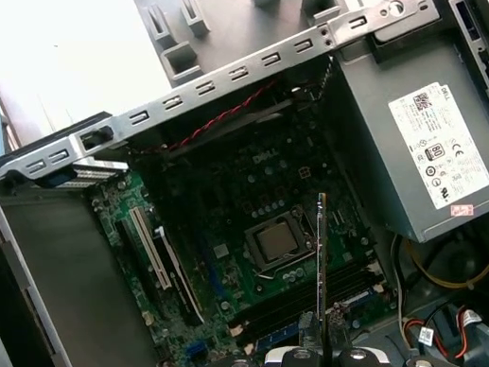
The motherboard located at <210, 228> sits 38 cm from the camera.
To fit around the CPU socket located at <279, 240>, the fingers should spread 6 cm.
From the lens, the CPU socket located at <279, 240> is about 38 cm away.
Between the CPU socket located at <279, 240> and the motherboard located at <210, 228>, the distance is 7 cm.
